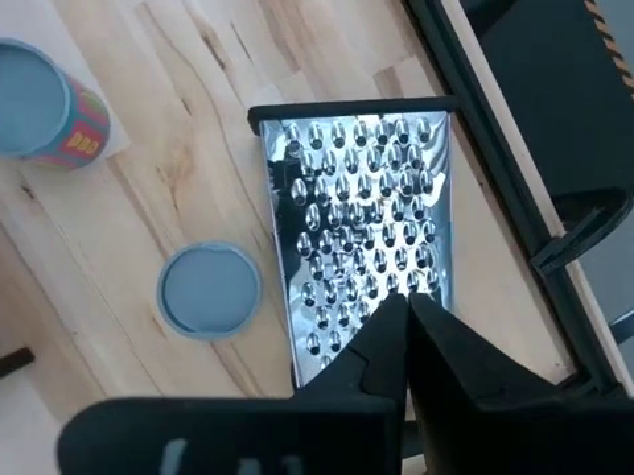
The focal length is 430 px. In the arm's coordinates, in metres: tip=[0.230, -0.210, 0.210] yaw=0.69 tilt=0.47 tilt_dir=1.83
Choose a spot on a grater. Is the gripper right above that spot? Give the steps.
Grater: at (355, 224)
Going straight down, the gripper lands at: (330, 287)
Error right in the image ≈ 0.015 m
Error up in the image ≈ 0.038 m
Image right, in the arm's axes = (cos(yaw), sin(yaw)) = (cos(0.69), sin(0.69)) = (0.771, 0.637)
Image up, in the arm's axes = (-sin(yaw), cos(yaw)) = (-0.637, 0.771)
Move = error right × image right + error up × image up = 0.015 × (0.771, 0.637) + 0.038 × (-0.637, 0.771) = (-0.013, 0.039) m
New position = tip + move = (0.230, -0.210) + (-0.013, 0.039) = (0.217, -0.171) m
Length of the move = √((-0.013)² + 0.039²) = 0.041 m
Lined up (within 0.02 m)? 0.041 ≥ 0.02, so no
